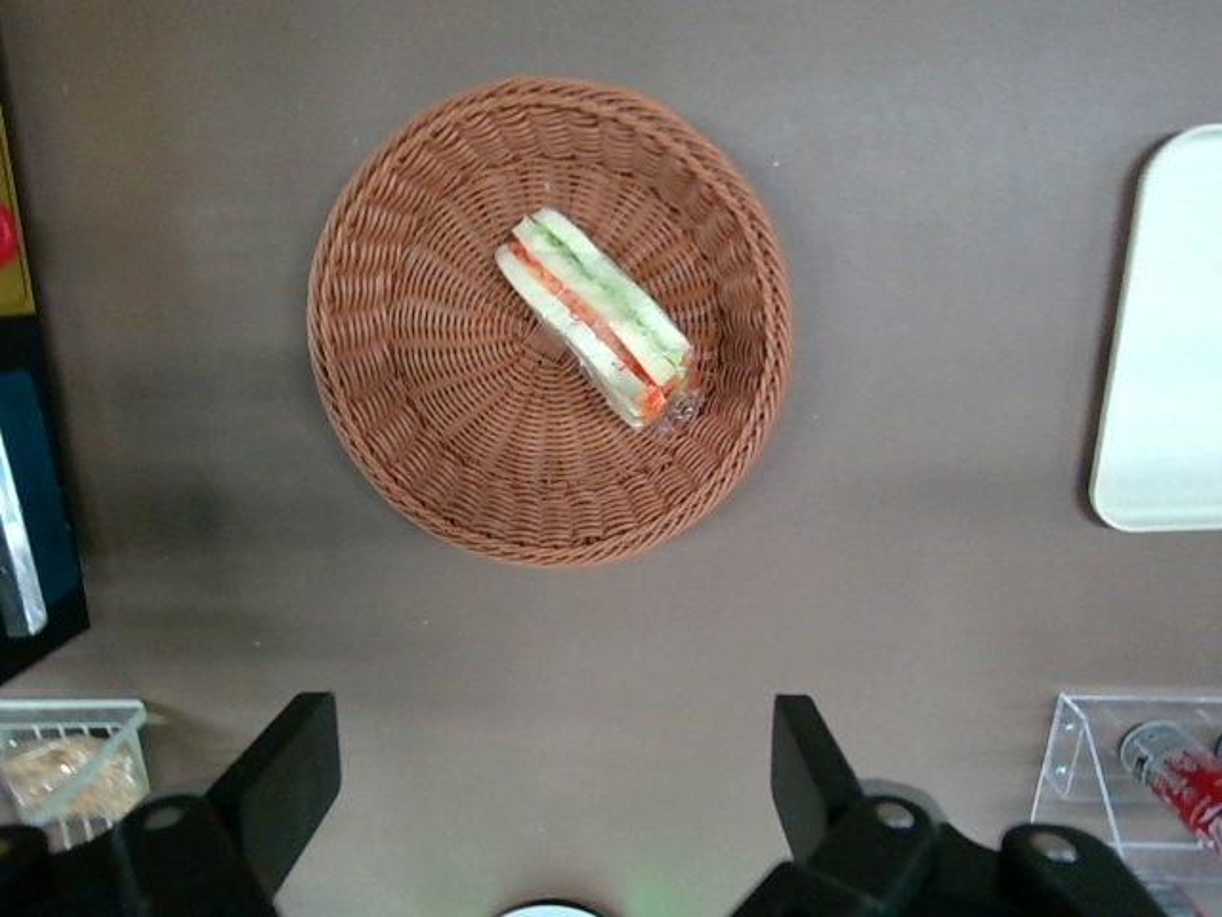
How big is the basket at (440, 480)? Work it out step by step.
Actual size ≈ 29.0 cm
Edge pixels: (549, 81), (549, 566)
Size in the image = 566 - 81 = 485 px
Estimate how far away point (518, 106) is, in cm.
41.4
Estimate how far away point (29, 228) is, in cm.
48.3
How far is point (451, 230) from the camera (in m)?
0.468
